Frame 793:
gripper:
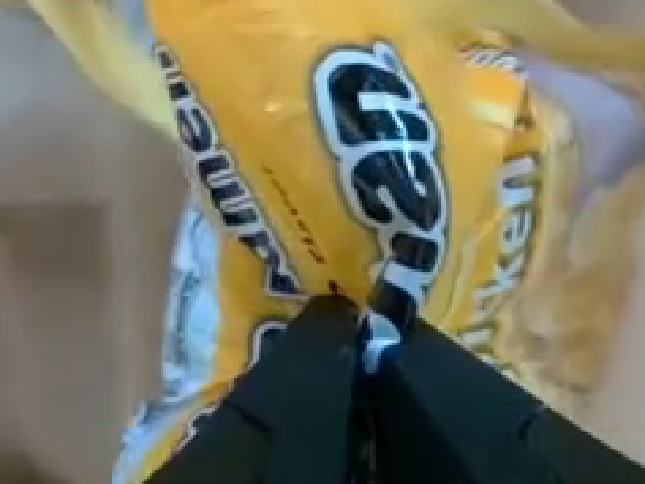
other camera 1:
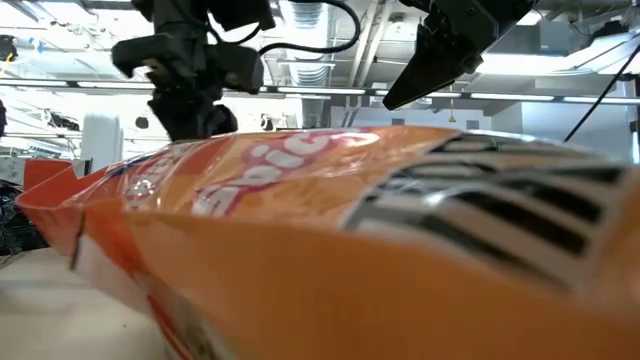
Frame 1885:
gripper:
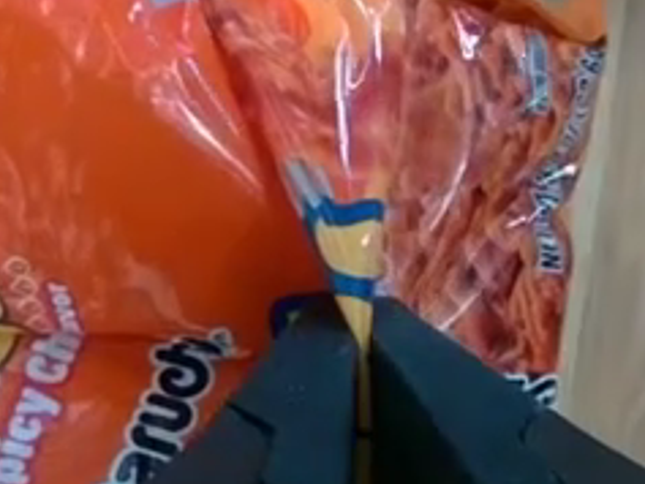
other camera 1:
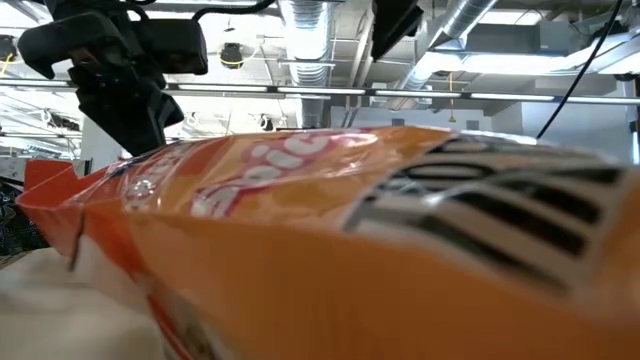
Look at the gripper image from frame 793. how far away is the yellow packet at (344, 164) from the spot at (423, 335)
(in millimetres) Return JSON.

{"answer_mm": 22}

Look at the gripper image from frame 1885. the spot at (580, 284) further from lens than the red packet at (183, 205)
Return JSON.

{"answer": true}

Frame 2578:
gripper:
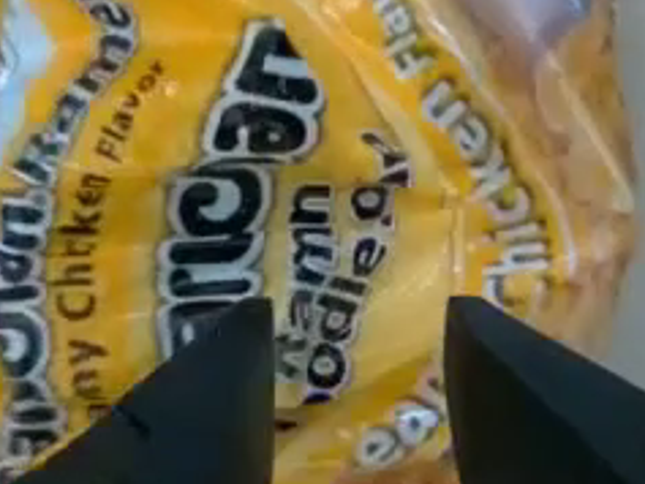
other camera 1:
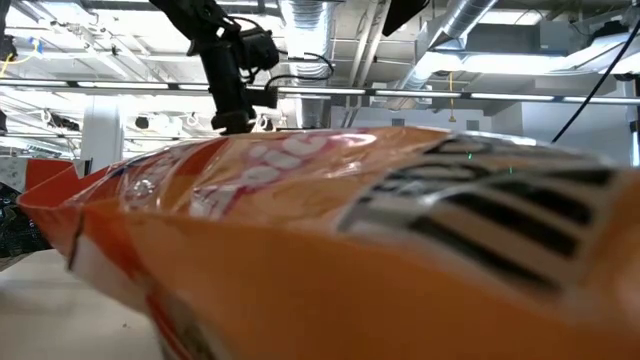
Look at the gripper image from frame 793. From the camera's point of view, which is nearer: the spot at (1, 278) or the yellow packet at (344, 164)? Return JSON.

{"answer": "yellow packet at (344, 164)"}

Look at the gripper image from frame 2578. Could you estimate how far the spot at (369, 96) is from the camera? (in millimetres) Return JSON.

{"answer_mm": 135}

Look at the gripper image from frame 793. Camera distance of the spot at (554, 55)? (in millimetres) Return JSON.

{"answer_mm": 127}

